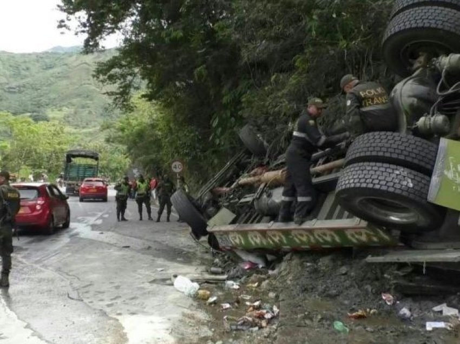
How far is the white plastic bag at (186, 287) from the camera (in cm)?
648.0
